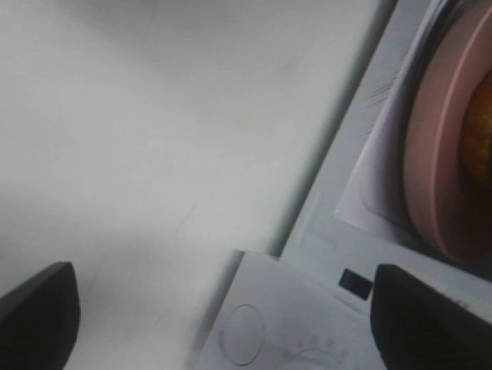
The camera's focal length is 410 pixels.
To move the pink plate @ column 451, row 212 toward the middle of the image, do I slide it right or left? left
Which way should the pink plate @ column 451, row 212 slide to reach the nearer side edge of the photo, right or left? right
